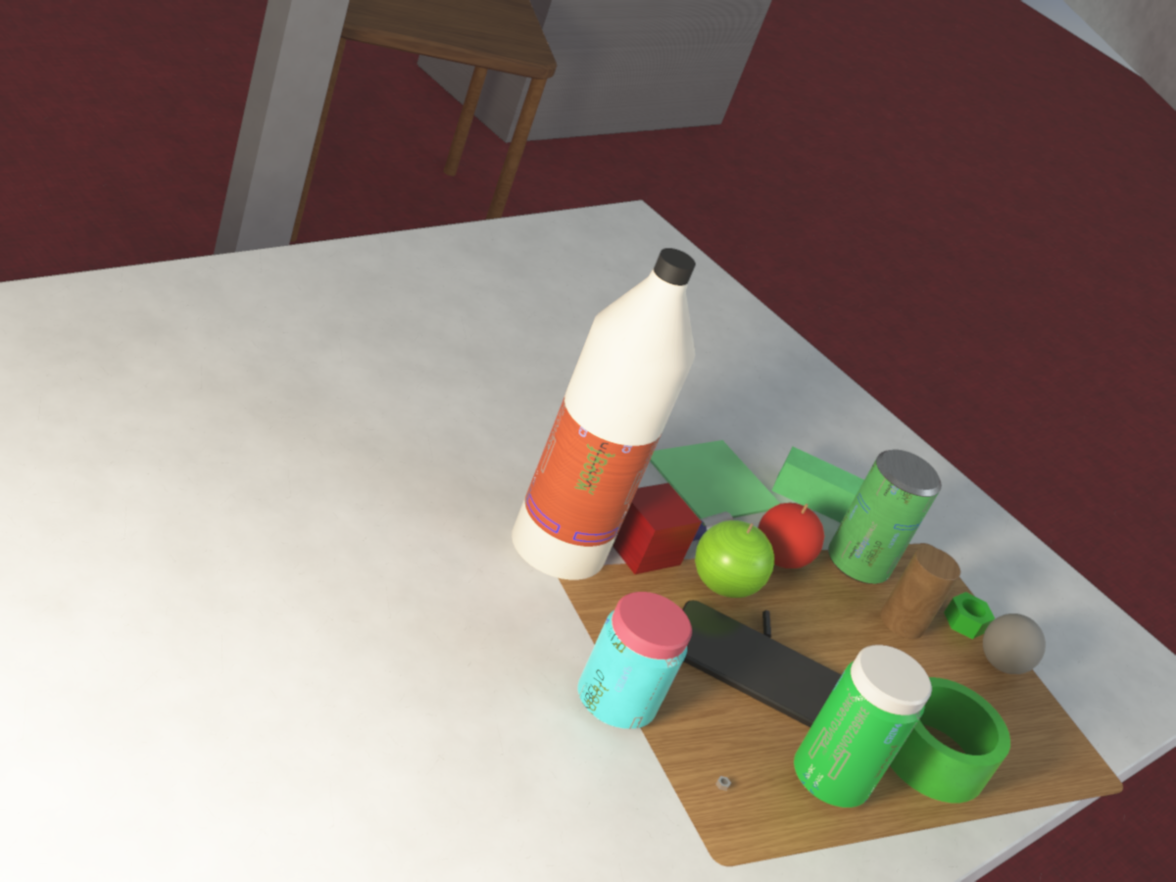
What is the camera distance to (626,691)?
48.34 inches

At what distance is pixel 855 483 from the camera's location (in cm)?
158.3

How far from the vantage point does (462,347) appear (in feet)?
5.307

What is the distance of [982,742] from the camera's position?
4.435 feet

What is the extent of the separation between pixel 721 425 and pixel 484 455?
296 millimetres

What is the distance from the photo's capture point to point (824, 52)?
4856 mm

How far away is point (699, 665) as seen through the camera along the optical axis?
1341 mm

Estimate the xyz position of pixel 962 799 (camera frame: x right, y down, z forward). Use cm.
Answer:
(31.4, 30.0, 131.6)

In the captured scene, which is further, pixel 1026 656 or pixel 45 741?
pixel 1026 656

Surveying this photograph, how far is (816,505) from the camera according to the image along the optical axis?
5.204 ft

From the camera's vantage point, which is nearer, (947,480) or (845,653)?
(845,653)

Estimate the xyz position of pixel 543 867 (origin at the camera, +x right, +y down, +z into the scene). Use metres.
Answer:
(-0.032, 0.306, 1.126)

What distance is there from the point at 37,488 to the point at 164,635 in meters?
0.182

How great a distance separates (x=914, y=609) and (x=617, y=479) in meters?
0.331

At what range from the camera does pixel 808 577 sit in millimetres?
1498

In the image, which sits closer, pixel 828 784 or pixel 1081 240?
pixel 828 784

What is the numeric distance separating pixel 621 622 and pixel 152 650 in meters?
0.353
